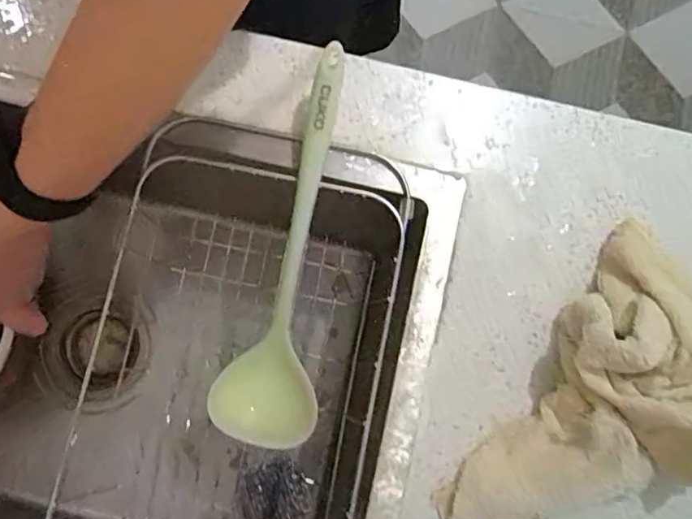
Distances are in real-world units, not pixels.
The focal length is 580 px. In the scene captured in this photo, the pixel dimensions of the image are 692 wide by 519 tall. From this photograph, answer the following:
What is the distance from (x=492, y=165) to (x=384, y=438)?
223 mm

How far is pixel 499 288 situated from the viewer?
440 millimetres

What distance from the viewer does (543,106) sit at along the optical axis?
469 millimetres

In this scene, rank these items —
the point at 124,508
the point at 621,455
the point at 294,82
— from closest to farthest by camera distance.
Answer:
1. the point at 621,455
2. the point at 294,82
3. the point at 124,508

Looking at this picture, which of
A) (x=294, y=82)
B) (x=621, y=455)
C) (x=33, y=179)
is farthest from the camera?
(x=294, y=82)

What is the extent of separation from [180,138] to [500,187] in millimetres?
249

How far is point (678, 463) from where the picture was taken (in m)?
0.401

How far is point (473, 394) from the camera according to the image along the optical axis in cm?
42.9

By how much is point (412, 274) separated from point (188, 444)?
0.997ft

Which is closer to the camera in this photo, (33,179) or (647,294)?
(33,179)

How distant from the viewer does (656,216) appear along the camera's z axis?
1.499ft

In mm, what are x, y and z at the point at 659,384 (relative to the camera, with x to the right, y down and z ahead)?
(210, 84, 409)

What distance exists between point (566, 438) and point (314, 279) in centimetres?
22.9

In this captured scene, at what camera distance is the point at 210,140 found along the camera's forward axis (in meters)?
0.431

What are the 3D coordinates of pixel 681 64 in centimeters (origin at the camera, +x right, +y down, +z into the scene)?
(76.6, -44.9, 140.1)

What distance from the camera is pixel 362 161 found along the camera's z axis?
43.9cm

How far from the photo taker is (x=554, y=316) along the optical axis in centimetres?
43.9

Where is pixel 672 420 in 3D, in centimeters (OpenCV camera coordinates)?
(20.4, 10.1, 38.4)

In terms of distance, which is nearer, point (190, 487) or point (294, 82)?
point (294, 82)

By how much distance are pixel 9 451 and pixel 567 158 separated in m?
0.581

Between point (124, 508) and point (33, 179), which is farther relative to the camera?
point (124, 508)

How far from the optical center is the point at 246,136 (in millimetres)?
433

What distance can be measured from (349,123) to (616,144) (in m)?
0.208
